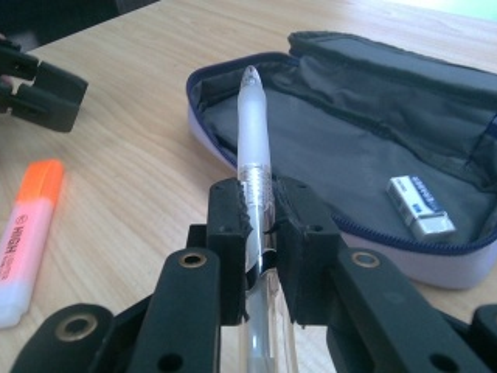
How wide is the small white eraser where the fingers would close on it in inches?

about 0.8 in

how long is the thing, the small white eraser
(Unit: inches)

about 1.7 in

